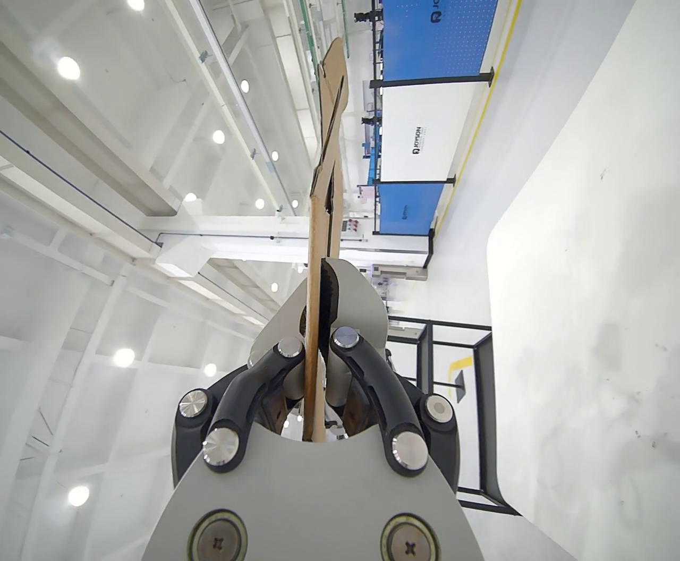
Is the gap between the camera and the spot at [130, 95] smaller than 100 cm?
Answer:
No
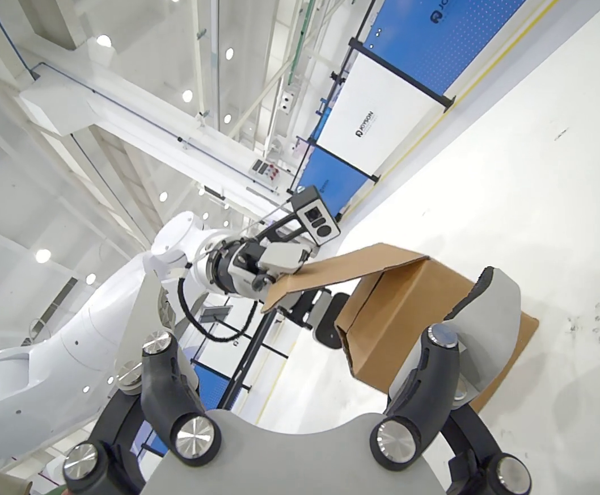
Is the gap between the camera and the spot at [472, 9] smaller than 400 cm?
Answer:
Yes
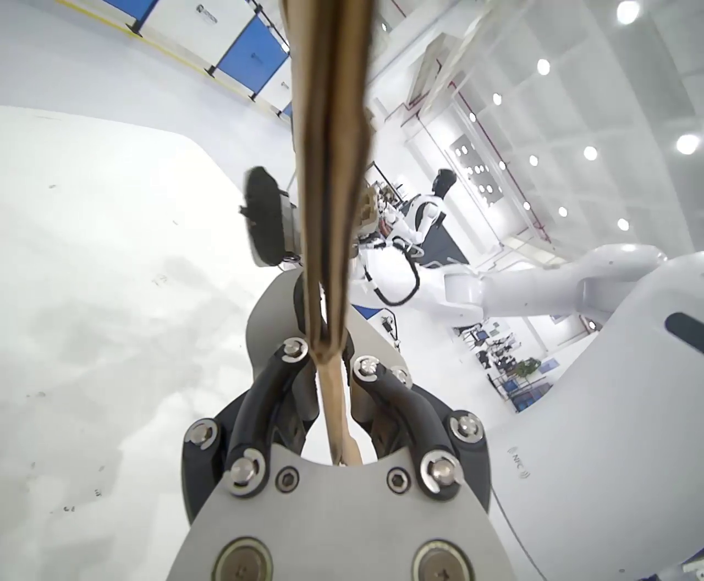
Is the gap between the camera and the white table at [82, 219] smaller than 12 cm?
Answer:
No
